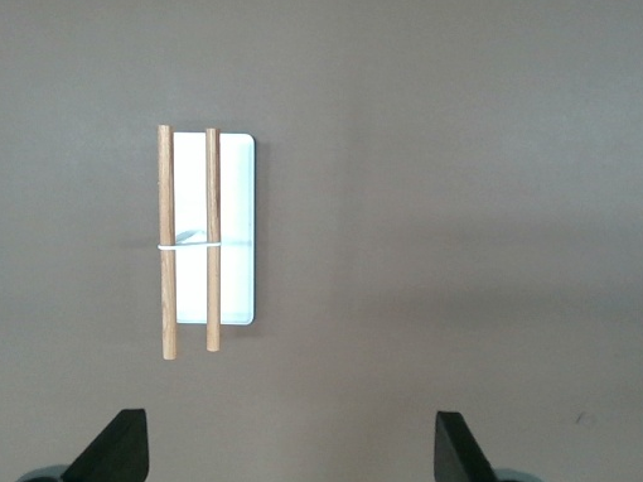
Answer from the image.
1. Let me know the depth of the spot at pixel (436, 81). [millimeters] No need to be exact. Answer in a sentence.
The distance between the camera and the spot at pixel (436, 81) comes out to 603 mm.
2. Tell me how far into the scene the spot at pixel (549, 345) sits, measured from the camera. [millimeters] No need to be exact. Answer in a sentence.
The camera depth at the spot at pixel (549, 345) is 642 mm.
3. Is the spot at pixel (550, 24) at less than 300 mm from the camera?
No.
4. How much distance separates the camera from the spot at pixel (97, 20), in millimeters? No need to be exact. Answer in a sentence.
The spot at pixel (97, 20) is at a depth of 594 mm.
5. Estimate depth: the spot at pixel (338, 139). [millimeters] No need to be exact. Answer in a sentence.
From the lens, the spot at pixel (338, 139) is about 611 mm away.
